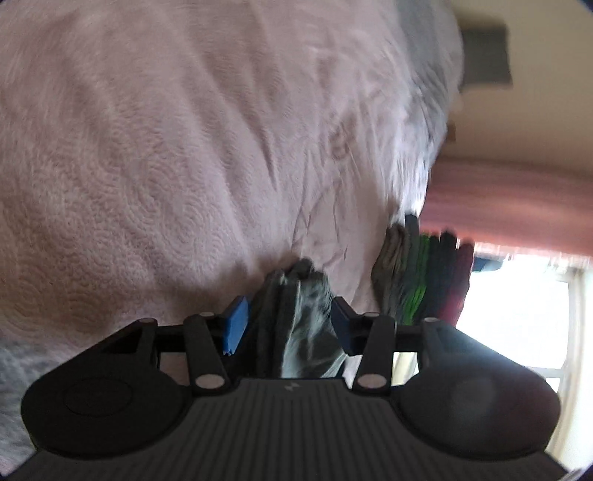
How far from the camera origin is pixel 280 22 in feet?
0.595

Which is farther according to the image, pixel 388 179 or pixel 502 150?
pixel 502 150

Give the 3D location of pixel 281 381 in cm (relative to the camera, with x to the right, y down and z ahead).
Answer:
(-0.2, 3.5, 6.1)

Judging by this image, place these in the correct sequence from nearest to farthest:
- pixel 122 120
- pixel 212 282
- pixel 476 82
pixel 122 120 → pixel 212 282 → pixel 476 82

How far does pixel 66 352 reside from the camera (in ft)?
0.250

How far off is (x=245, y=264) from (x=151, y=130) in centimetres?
11.0

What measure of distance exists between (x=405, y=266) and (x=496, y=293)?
2038mm

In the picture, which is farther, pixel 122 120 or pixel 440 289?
pixel 440 289

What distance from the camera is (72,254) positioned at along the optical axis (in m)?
0.084

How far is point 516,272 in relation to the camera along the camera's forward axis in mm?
1845

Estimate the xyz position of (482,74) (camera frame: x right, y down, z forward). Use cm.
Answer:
(117.3, -100.2, 114.7)

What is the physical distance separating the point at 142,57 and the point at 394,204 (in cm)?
65.3

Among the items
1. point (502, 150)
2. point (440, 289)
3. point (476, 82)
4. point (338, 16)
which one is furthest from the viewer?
point (502, 150)

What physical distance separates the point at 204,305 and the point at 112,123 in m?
0.111

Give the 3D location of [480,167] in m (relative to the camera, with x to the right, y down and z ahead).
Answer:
(1.473, -0.552, 1.725)

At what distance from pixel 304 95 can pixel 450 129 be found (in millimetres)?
2008

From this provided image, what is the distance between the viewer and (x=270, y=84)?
0.188 m

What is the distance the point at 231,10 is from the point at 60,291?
7.63 inches

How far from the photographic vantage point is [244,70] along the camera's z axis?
16.3 centimetres

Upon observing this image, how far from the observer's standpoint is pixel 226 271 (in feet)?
0.560

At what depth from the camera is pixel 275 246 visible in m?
0.231

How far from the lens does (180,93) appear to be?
124mm

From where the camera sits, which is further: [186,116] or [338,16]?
[338,16]
